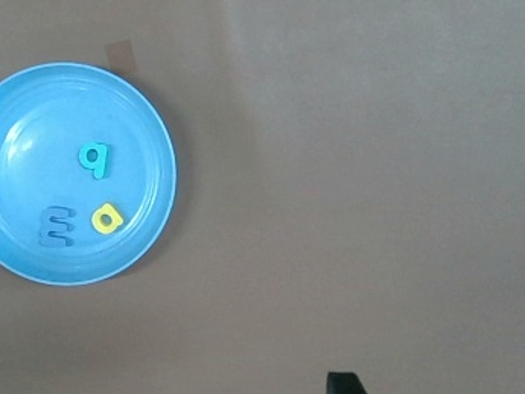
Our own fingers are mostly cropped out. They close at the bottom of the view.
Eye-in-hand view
Measure the gap from the fingertips to the blue plate near x=63, y=160. Report lengths in metres. Just the number.
Answer: 0.397
